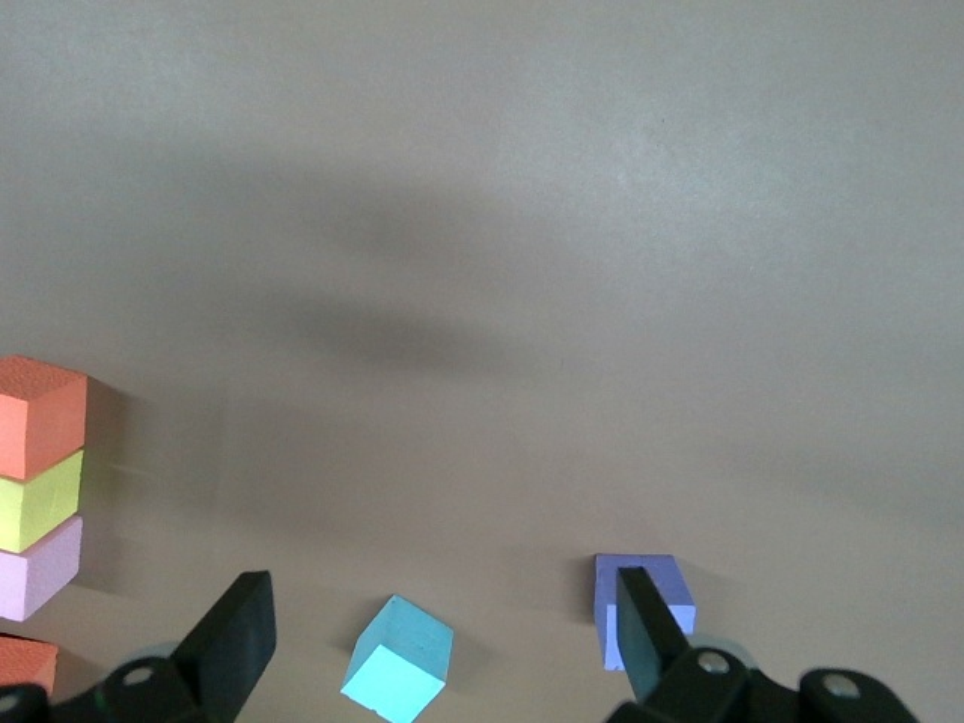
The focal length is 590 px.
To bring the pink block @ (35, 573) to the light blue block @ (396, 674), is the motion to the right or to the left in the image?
Right.
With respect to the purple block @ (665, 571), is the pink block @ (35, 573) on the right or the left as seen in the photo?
Left.
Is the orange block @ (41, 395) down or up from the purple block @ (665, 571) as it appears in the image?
Up.
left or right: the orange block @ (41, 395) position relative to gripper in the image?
Left.
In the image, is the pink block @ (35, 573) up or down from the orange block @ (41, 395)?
Down.
